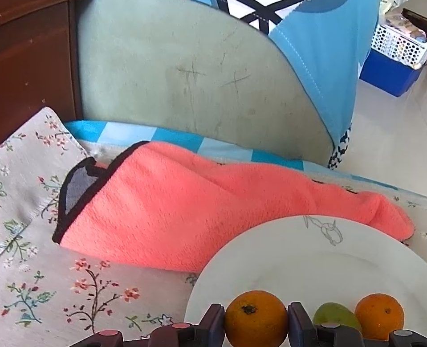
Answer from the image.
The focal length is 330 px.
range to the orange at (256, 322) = 4.8 inches
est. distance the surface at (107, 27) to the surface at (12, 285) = 11.1 inches
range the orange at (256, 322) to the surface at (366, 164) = 38.5 inches
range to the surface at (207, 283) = 7.8 inches
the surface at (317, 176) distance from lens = 12.9 inches
